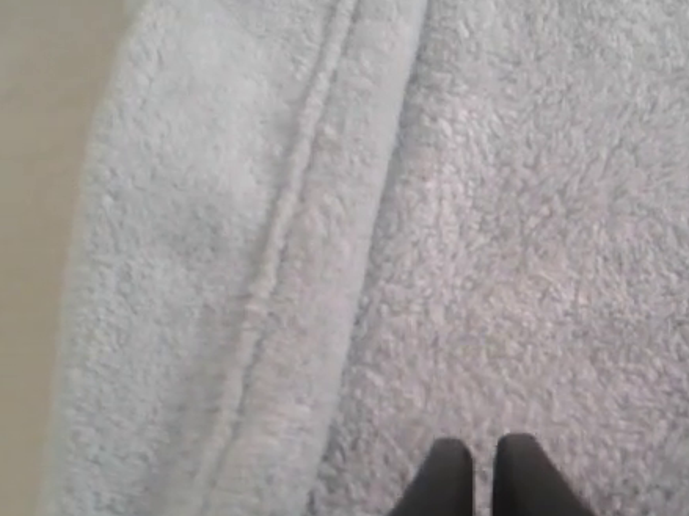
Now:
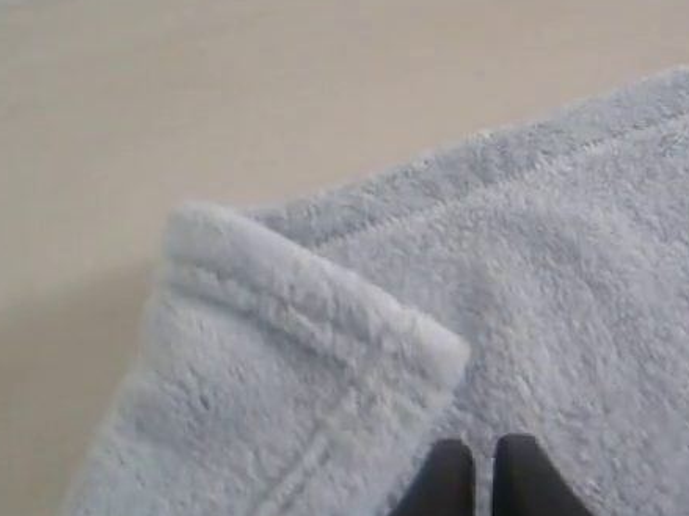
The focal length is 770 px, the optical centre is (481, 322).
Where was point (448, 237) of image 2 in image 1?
out of view
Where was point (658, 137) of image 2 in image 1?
out of view
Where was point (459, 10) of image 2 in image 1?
out of view
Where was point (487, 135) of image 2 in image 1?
out of view
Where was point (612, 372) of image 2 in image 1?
[554, 35]
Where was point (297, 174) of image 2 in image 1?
out of view
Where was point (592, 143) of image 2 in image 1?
out of view
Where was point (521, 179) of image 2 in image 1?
out of view
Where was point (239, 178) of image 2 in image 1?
out of view
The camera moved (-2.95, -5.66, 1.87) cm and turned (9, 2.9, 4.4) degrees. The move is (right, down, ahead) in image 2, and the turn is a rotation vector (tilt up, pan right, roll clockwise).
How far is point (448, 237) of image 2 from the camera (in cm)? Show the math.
In image 1: out of view, so can't triangulate
Depth ≈ 23.2 cm
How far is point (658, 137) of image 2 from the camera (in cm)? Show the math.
In image 1: out of view, so can't triangulate
Depth ≈ 25.0 cm
